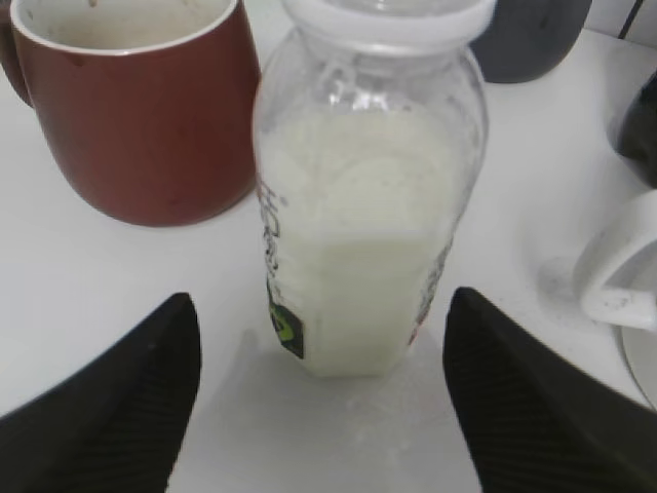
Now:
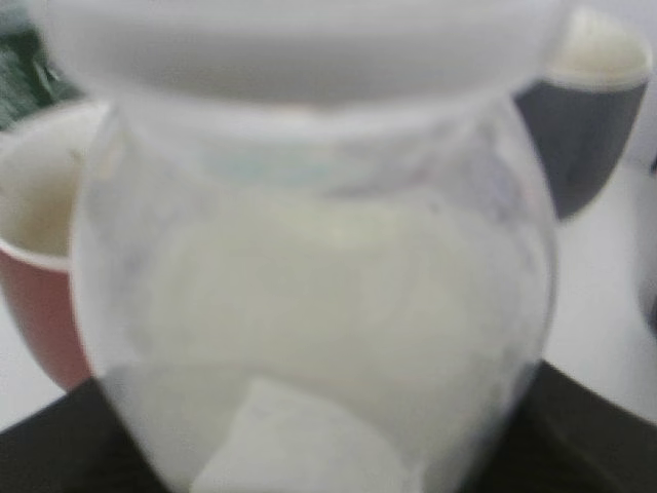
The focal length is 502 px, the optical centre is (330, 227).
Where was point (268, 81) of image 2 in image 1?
out of view
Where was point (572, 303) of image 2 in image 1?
[546, 138]
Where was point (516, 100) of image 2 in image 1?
out of view
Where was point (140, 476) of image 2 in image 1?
on the gripper
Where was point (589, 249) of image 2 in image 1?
[561, 96]
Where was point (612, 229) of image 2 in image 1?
[582, 80]
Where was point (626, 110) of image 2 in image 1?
out of view
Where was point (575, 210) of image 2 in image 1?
[547, 59]
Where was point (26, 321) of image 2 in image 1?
[59, 123]
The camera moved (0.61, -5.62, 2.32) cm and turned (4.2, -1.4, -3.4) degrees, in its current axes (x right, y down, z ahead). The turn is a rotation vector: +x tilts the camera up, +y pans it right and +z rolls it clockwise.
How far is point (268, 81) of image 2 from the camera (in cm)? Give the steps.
Same point in image 1: out of view, so can't triangulate
Depth by eye ≈ 28.8 cm
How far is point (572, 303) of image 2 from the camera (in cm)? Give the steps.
Same point in image 1: (546, 138)
Lens distortion: small
Without the rotation = (546, 138) rotated by (-4.2, 1.4, 3.4) degrees = (562, 188)
Disparity in y = 188 − 303 = -115 px
Pixels from centre = 188 − 227 = -39 px
Depth = (focal length × move down − pixels from centre × move ahead) / disparity = (502 × (-5.62) − (-39) × 2.32) / (-115) = (-2821.24 − (-90.48)) / (-115) = -2730.76 / (-115) = 23.7 cm
